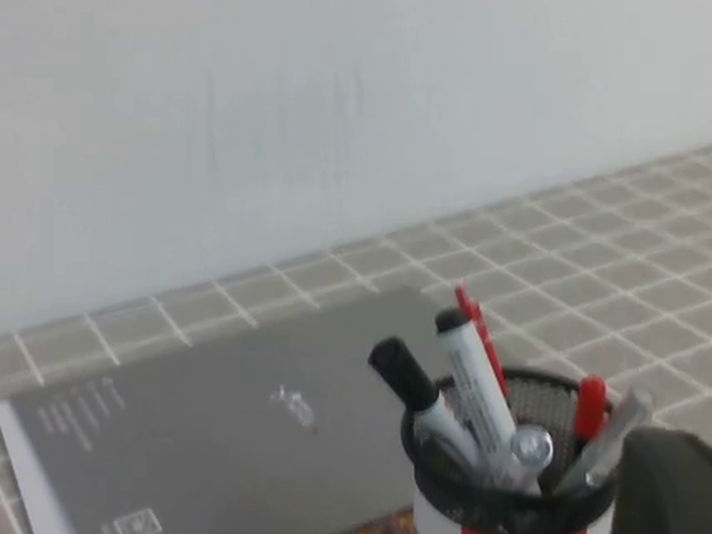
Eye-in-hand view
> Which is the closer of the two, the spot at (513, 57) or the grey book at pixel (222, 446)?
The grey book at pixel (222, 446)
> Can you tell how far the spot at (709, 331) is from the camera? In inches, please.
About 25.9 in
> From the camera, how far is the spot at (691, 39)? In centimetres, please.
About 88.5 cm
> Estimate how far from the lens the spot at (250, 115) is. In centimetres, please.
About 70.9 cm
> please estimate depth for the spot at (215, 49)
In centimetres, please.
About 67.6 cm
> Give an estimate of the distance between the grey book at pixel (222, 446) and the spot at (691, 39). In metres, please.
About 0.568 m
